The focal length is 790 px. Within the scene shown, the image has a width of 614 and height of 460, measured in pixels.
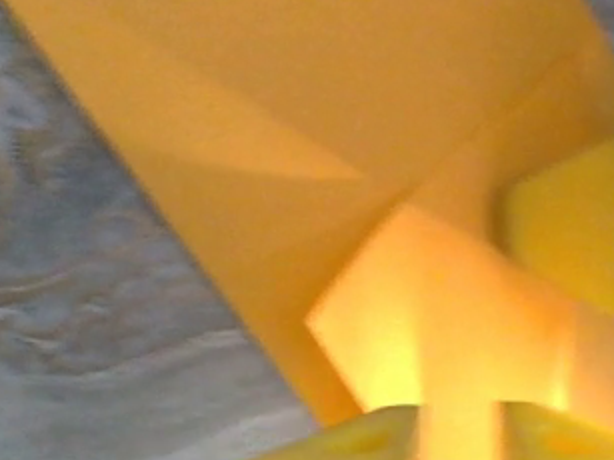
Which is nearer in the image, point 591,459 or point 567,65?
point 591,459

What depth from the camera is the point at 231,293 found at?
139 millimetres

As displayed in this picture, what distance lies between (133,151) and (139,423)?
0.043 meters

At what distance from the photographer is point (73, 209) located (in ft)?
0.427

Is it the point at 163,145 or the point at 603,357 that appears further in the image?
the point at 603,357

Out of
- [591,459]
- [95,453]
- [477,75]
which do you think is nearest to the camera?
[591,459]

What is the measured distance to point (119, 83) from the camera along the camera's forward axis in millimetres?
131

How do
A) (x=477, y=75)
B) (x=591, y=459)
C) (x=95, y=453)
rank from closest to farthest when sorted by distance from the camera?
1. (x=591, y=459)
2. (x=95, y=453)
3. (x=477, y=75)

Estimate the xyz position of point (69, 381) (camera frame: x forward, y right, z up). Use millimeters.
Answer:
(131, -36, -23)

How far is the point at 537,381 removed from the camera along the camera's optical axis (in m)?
0.160

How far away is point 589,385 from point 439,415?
0.121ft

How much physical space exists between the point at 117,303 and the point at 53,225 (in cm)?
1.6

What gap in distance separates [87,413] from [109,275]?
0.021 metres

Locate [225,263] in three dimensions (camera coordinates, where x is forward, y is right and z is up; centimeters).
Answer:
(13.8, -1.3, -0.5)

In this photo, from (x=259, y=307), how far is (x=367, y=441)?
60 mm

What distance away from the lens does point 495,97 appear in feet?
0.508

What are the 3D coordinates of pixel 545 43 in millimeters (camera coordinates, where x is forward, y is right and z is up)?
(159, 50, 40)

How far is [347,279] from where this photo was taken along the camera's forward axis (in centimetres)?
14.5

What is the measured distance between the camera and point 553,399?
0.529 feet

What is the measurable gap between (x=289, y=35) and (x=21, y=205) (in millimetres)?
52

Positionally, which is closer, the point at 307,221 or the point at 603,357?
the point at 307,221

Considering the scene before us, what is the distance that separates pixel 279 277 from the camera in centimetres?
14.1

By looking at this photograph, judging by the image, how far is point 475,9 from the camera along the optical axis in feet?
0.501
